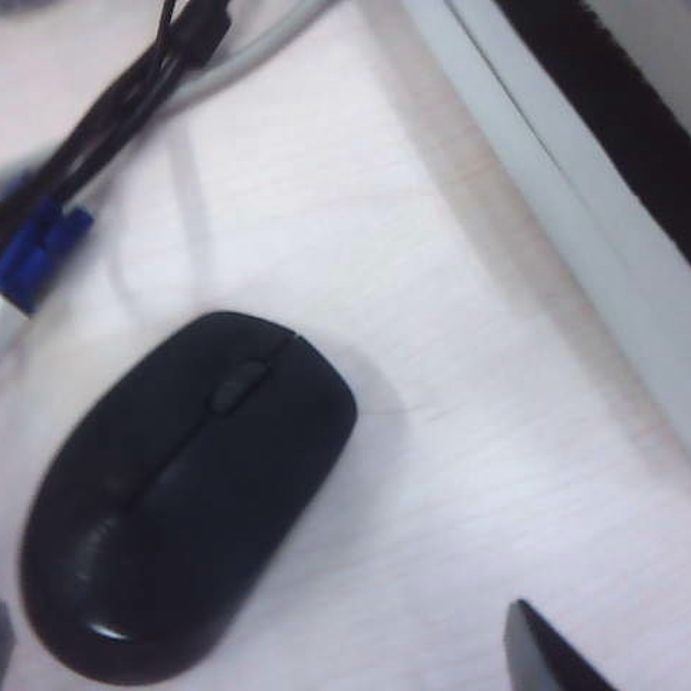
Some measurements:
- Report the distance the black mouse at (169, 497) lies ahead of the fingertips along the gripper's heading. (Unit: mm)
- 51 millimetres
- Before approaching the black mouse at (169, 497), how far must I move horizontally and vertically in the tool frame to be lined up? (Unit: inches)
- 1.0 inches to the left, 1.0 inches down
